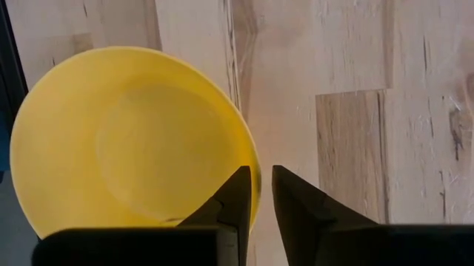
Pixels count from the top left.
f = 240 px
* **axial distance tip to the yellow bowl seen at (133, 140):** 4.7 centimeters
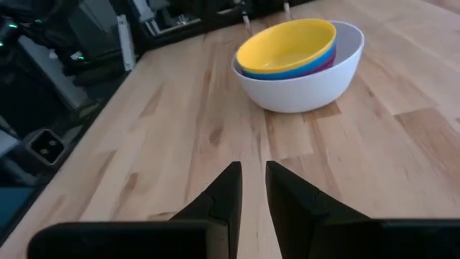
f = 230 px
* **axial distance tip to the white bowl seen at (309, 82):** 15.6 centimeters
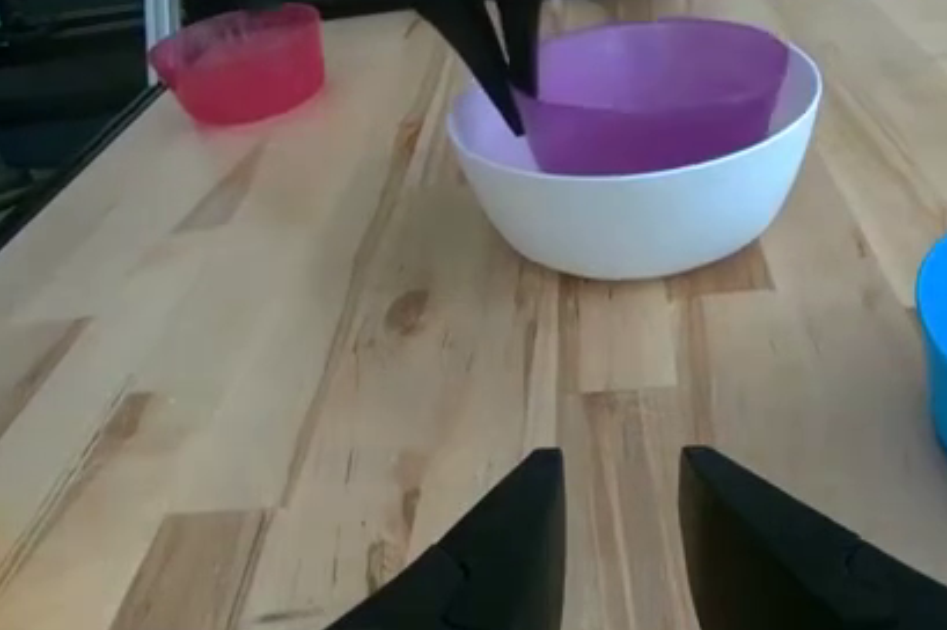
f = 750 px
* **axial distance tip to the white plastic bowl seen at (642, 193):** 19.0 centimeters
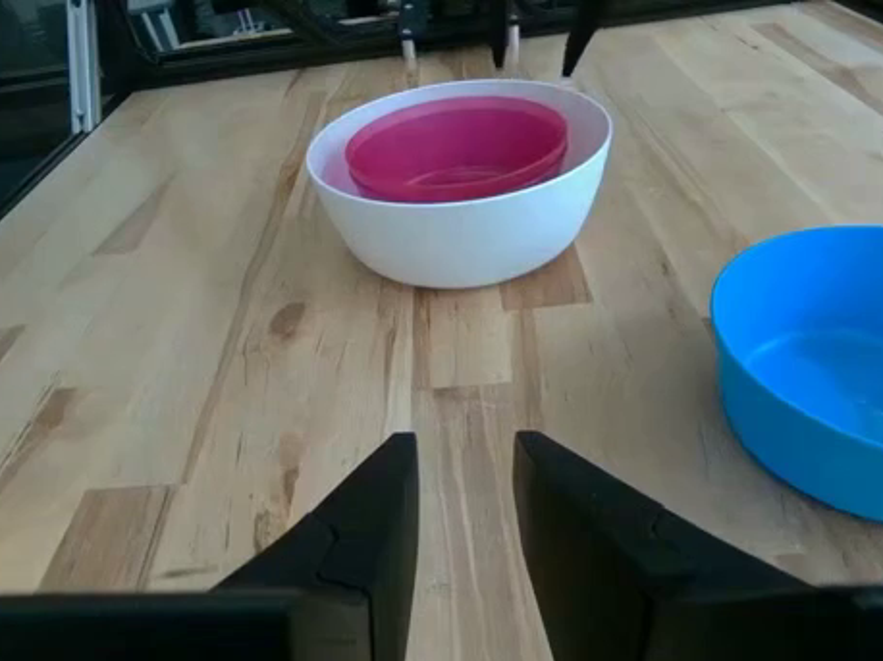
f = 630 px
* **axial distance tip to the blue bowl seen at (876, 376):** 13.1 centimeters
